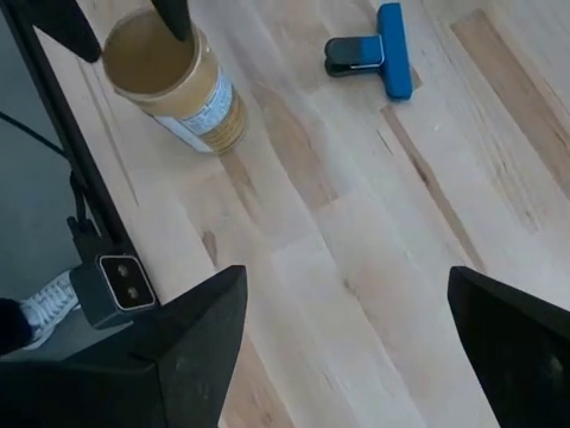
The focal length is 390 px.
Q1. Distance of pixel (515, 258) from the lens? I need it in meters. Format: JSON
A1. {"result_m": 0.277}

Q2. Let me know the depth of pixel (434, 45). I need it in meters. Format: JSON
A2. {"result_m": 0.309}

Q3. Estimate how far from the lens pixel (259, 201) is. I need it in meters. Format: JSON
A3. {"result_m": 0.317}

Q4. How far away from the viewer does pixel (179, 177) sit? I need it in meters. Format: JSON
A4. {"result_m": 0.331}

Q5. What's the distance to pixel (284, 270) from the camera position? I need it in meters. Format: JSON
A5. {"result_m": 0.306}

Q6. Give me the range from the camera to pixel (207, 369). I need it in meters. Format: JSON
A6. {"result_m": 0.079}

